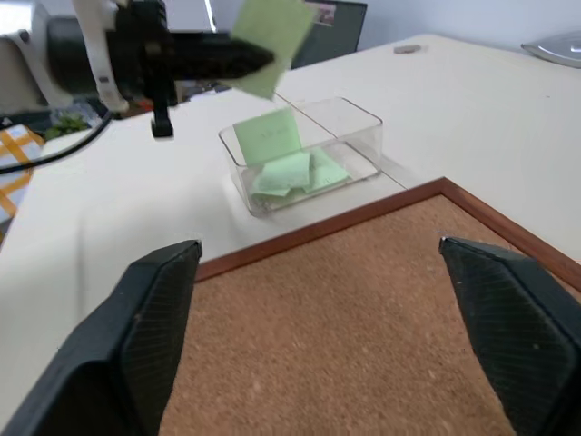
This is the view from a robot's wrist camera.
does point (523, 261) sit further than 100 millimeters away from the lens
Format: JSON
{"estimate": false}

What depth does the camera see point (532, 41) at, in millimeters? Format: JSON
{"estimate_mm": 576}

From the camera, how far is point (133, 88), in millimeters? Format: JSON
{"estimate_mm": 230}

Can you tell how far point (72, 267) is from the camera, in millimeters? Format: JSON
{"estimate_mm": 327}

How far does the camera sit from point (380, 421), in millimeters? Format: JSON
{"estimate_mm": 172}

Give me the range from the camera to point (331, 226). Give it in millimeters. Format: JSON
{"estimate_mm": 295}

